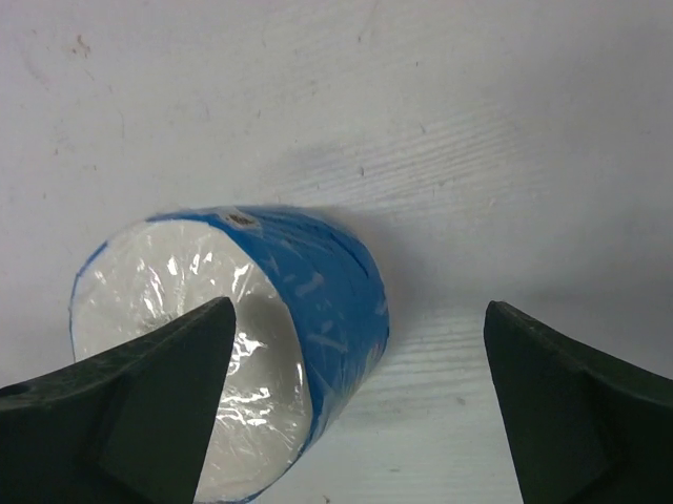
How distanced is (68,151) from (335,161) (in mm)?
204

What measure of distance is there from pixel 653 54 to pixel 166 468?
233mm

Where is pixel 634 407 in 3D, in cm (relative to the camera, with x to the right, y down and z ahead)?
(4.4, 2.3, 6.4)

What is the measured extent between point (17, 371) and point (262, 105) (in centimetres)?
29.5

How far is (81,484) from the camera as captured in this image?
2.84 inches

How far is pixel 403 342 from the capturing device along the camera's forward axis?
9.56 inches

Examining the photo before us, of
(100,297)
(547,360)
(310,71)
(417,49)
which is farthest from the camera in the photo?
(310,71)

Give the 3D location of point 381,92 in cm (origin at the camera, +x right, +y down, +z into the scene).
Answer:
(2.3, -8.3, 23.5)

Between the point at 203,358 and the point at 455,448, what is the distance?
0.552 feet

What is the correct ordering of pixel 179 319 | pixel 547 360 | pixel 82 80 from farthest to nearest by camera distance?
1. pixel 82 80
2. pixel 179 319
3. pixel 547 360

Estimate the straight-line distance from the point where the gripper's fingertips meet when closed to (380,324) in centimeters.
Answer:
8.1

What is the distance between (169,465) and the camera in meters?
0.102

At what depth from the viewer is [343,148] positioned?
24.6 centimetres

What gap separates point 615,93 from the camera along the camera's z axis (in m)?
0.192

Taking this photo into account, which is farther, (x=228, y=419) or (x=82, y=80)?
(x=82, y=80)

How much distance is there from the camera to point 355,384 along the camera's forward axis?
0.202m

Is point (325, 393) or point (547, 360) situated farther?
point (325, 393)

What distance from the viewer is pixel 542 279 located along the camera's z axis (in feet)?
0.694

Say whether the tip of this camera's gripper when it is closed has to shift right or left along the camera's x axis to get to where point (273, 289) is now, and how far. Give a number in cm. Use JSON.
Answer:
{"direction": "left", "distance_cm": 2.8}

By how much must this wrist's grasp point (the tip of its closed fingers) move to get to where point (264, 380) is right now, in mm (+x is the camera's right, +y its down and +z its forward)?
(-32, 26, 8)

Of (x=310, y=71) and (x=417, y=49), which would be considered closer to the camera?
(x=417, y=49)

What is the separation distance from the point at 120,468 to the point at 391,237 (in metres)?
0.177

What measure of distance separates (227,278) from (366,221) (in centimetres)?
10.3

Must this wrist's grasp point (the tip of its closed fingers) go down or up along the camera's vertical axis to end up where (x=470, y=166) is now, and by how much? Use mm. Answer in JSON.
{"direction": "up", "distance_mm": 60}

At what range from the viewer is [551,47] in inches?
7.90

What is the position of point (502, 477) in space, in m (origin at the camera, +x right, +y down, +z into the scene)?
(0.085, 0.116, 0.228)

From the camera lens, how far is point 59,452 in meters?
0.067
